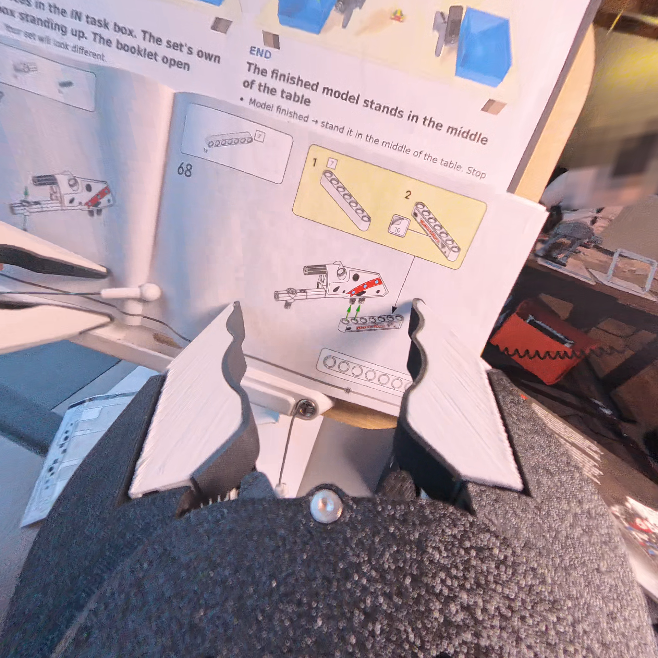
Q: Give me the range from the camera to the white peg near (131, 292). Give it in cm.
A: 15
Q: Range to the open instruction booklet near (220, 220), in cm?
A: 15
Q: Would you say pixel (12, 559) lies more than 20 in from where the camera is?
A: nope
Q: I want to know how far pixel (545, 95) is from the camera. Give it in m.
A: 0.12
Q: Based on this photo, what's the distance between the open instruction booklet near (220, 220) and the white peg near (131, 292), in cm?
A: 6
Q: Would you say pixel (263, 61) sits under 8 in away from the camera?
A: yep
